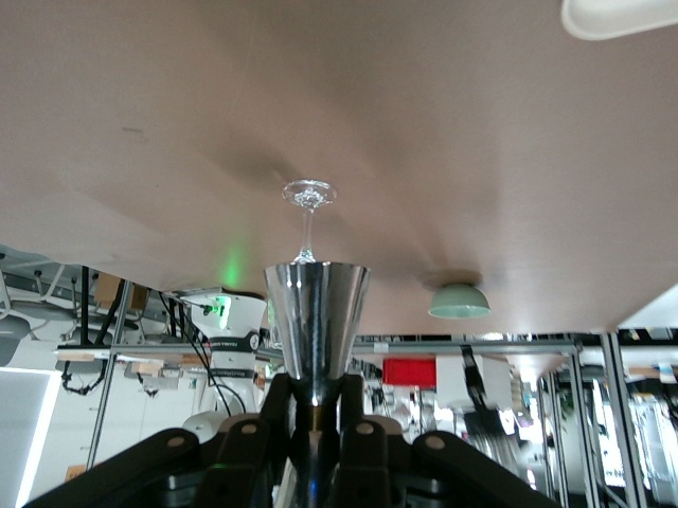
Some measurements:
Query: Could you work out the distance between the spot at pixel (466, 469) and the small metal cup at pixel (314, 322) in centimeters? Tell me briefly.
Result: Estimated: 6.4 cm.
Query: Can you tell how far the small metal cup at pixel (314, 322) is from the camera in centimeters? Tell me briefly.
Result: Depth: 13.9 cm.
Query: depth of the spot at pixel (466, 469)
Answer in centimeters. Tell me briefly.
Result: 9.8 cm, roughly.
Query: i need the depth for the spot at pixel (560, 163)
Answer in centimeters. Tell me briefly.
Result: The camera is 43.9 cm from the spot at pixel (560, 163).
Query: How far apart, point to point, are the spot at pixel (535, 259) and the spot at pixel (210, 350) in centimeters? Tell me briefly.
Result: Best guess: 78.5 cm.
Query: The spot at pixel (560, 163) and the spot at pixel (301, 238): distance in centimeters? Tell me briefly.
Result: About 39.0 cm apart.
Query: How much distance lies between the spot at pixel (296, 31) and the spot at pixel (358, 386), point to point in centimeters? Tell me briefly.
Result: approx 25.7 cm
